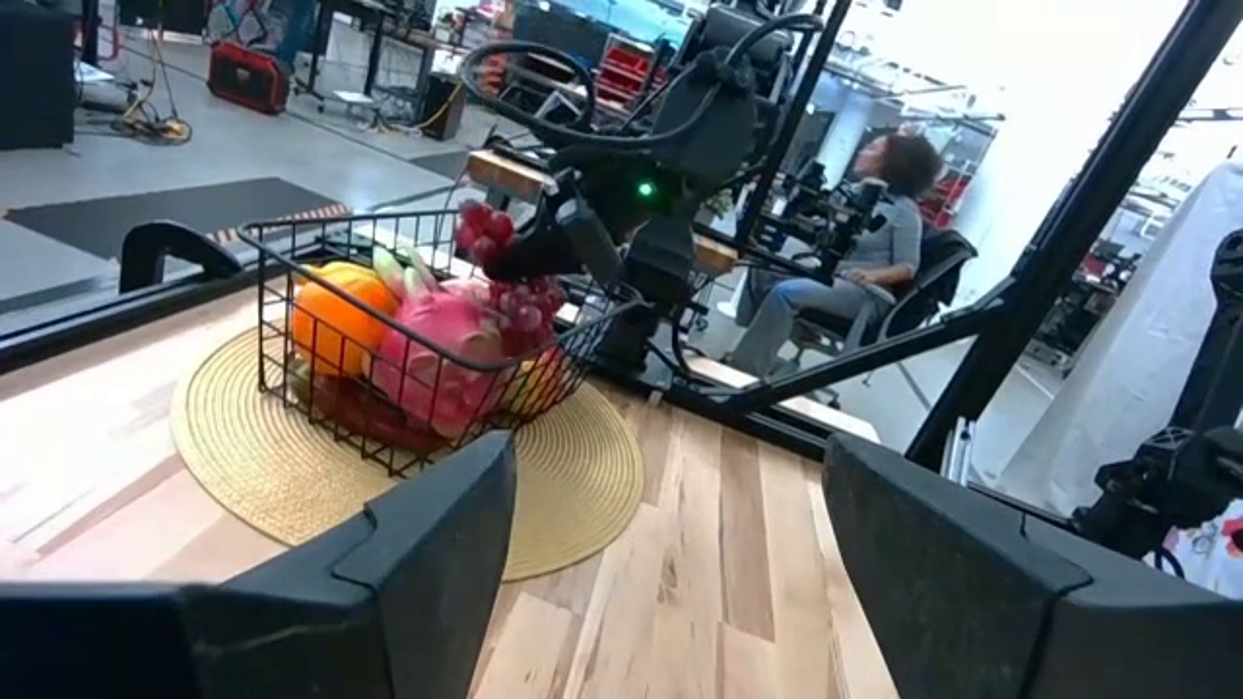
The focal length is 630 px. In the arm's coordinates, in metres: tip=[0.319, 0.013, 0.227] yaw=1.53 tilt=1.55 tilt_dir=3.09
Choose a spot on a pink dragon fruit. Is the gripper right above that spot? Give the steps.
Pink dragon fruit: at (441, 391)
Where the gripper would land: below the picture
Gap right in the picture ~ -0.085 m
Gap up in the picture ~ 0.272 m
Picture right, in the arm's axes = (cos(yaw), sin(yaw)) = (cos(1.53), sin(1.53)) = (0.041, 0.999)
Picture up, in the arm's axes = (-sin(yaw), cos(yaw)) = (-0.999, 0.041)
Move = gap right * picture right + gap up * picture up = -0.085 * (0.041, 0.999) + 0.272 * (-0.999, 0.041) = (-0.275, -0.074) m
Target = tip + move = (0.319, 0.013) + (-0.275, -0.074) = (0.044, -0.061) m
Distance to move = sqrt((-0.275)**2 + (-0.074)**2) = 0.285 m
Lined up (within 0.02 m)? 0.285 >= 0.02, so no
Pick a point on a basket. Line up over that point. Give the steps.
Basket: at (494, 395)
Where the gripper would land: below the picture
Gap right in the picture ~ -0.054 m
Gap up in the picture ~ 0.296 m
Picture right, in the arm's axes = (cos(yaw), sin(yaw)) = (cos(1.53), sin(1.53)) = (0.041, 0.999)
Picture up, in the arm's axes = (-sin(yaw), cos(yaw)) = (-0.999, 0.041)
Move = gap right * picture right + gap up * picture up = -0.054 * (0.041, 0.999) + 0.296 * (-0.999, 0.041) = (-0.298, -0.042) m
Target = tip + move = (0.319, 0.013) + (-0.298, -0.042) = (0.021, -0.029) m
Distance to move = sqrt((-0.298)**2 + (-0.042)**2) = 0.301 m
Lined up before moving (within 0.02 m)? 0.301 >= 0.02, so no
